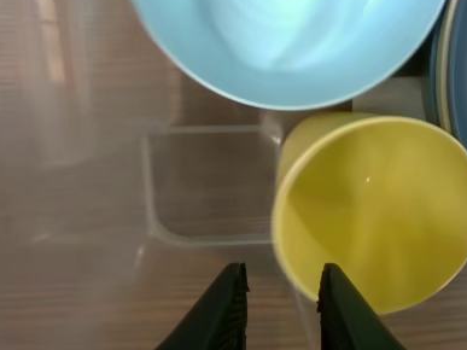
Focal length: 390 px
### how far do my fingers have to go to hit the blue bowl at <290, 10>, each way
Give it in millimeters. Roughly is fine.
The fingertips will meet the blue bowl at <290, 10> after a gripper-frame move of 2 mm right, 48 mm up and 120 mm forward.

